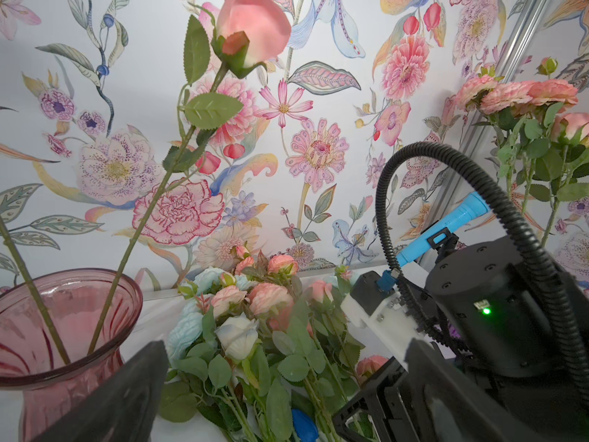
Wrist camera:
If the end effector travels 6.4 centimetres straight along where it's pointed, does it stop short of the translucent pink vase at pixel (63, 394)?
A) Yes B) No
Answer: B
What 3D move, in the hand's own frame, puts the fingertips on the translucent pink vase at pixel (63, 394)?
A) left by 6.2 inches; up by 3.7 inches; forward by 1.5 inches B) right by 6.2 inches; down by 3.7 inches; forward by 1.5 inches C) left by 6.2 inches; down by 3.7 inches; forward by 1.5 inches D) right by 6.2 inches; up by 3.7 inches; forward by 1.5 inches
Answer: C
